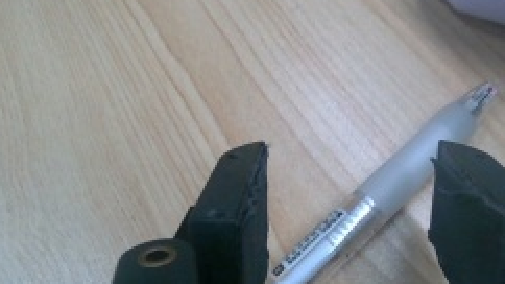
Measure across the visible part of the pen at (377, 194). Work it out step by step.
Actual span ~ 1.0 cm
Endpoints: (366, 182), (393, 211)
Apparent span = sqrt((393 - 366)**2 + (211 - 182)**2) = 40 px
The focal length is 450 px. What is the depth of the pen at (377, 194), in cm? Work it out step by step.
Depth = focal length * actual span / apparent span = 450 * 1.0 / 40 = 11.2 cm
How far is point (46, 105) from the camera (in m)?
0.150
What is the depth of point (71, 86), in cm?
15.3
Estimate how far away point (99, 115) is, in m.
0.146
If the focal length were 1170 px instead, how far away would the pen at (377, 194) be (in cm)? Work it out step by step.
Depth = focal length * actual span / apparent span = 1170 * 1.0 / 40 = 29.2 cm
